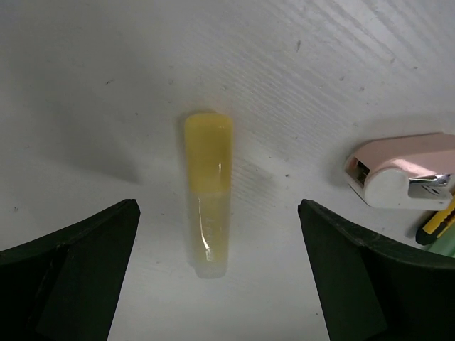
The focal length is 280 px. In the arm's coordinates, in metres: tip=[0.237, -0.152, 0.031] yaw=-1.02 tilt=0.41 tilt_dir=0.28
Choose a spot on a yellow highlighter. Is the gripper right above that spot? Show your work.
Yellow highlighter: at (207, 129)
Where the gripper would land: (217, 196)
Offset right in the picture ≈ -0.003 m
Offset up in the picture ≈ 0.041 m
Picture right, in the arm's axes = (cos(yaw), sin(yaw)) = (cos(-1.02), sin(-1.02)) = (0.523, -0.852)
Picture up, in the arm's axes = (-sin(yaw), cos(yaw)) = (0.852, 0.523)
Move = offset right × picture right + offset up × picture up = -0.003 × (0.523, -0.852) + 0.041 × (0.852, 0.523) = (0.033, 0.024) m
Goal = tip + move = (0.237, -0.152) + (0.033, 0.024) = (0.270, -0.128) m
Length of the move = √(0.033² + 0.024²) = 0.041 m
Lined up (within 0.02 m)? 0.041 ≥ 0.02, so no
